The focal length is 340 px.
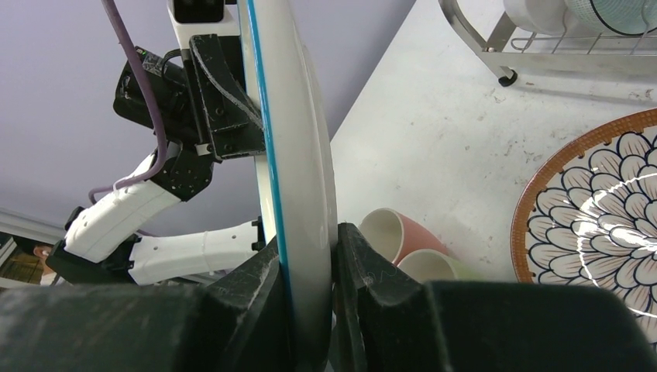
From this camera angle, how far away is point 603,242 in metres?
0.279

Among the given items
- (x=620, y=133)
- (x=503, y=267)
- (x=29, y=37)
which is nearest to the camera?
(x=620, y=133)

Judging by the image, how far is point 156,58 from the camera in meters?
0.329

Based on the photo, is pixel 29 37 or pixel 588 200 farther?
pixel 29 37

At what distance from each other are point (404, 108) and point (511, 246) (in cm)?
37.1

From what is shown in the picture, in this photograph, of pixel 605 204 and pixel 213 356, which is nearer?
pixel 213 356

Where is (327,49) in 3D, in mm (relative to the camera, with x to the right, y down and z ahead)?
(3, -305, 751)

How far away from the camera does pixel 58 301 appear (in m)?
0.032

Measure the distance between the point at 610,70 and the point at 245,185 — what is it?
68.7 cm

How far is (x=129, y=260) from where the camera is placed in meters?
0.503

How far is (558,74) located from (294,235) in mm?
453

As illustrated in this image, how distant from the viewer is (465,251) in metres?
0.411

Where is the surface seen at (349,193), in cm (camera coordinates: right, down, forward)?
(4.5, 1.5, 65.4)

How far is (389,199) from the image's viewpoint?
21.97 inches

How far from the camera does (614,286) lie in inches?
10.32

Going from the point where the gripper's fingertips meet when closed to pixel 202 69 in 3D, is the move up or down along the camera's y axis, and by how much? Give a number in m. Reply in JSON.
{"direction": "up", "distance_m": 0.110}

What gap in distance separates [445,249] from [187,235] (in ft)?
1.259

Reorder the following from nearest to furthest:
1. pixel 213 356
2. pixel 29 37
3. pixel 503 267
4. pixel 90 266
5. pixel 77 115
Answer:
pixel 213 356 < pixel 503 267 < pixel 90 266 < pixel 29 37 < pixel 77 115

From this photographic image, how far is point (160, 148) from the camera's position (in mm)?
357

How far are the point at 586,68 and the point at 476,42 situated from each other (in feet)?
0.409

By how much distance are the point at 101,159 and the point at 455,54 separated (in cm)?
70.2

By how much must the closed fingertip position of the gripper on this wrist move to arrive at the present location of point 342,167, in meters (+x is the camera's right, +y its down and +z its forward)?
(0.038, -0.055, 0.562)

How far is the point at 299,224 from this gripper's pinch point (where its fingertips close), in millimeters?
58

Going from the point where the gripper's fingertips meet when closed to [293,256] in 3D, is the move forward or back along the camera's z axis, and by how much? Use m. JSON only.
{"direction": "back", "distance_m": 0.057}

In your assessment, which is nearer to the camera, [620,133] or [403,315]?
[403,315]

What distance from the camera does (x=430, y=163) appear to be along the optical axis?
51.6 centimetres

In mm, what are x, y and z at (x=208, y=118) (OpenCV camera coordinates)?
(-96, -54, 273)
